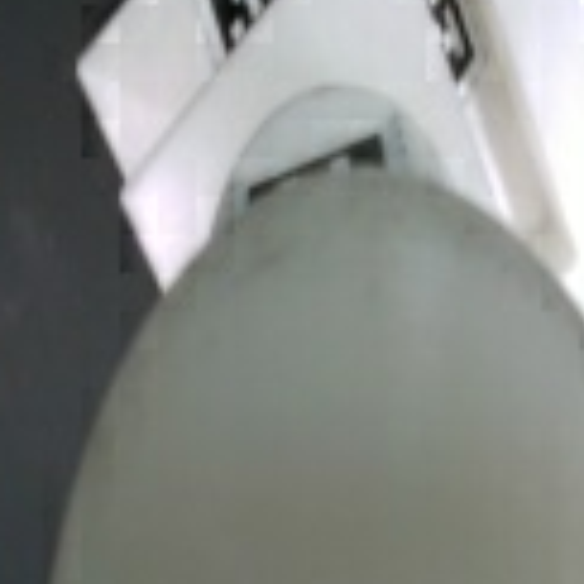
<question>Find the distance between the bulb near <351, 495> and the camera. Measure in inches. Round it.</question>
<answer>~3 in</answer>
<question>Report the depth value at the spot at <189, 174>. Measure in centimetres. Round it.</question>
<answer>~14 cm</answer>
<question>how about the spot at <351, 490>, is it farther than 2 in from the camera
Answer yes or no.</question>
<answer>yes</answer>
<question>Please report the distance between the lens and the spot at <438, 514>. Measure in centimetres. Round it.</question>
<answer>~7 cm</answer>
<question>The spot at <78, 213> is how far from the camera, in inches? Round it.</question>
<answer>~8 in</answer>
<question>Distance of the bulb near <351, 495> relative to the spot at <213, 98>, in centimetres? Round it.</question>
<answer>~8 cm</answer>
